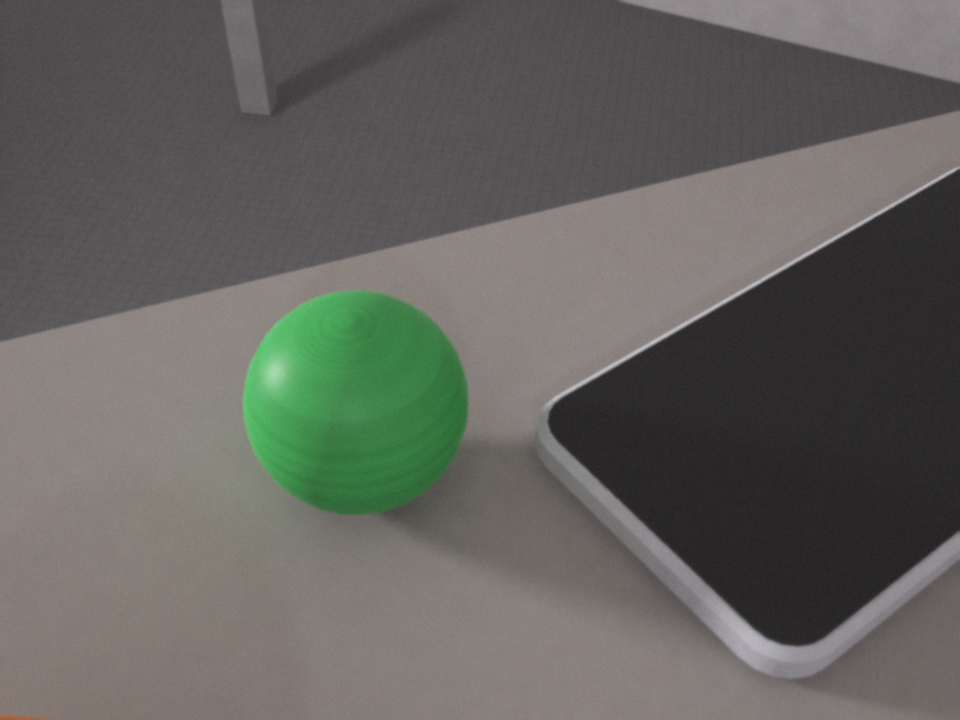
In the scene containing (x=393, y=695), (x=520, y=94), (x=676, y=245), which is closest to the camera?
(x=393, y=695)

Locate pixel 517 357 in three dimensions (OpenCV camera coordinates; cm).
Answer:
(0.8, -0.1, 23.5)

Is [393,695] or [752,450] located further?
[752,450]

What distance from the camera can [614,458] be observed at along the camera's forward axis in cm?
20.5

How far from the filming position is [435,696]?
0.592 ft

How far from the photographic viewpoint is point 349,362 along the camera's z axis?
0.180 metres

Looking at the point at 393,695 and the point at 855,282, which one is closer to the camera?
the point at 393,695

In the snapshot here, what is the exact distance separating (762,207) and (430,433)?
125mm

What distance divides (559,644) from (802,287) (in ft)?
0.322

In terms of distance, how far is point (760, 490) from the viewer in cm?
19.9

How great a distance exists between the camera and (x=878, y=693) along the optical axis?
0.180 m

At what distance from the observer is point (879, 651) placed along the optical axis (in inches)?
7.31

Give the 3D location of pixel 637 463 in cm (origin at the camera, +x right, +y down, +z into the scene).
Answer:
(2.9, 1.9, 20.4)

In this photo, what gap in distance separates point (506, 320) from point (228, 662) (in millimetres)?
95

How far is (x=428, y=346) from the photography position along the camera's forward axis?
0.188m

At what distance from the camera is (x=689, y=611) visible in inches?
7.53

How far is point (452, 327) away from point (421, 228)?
1708 mm
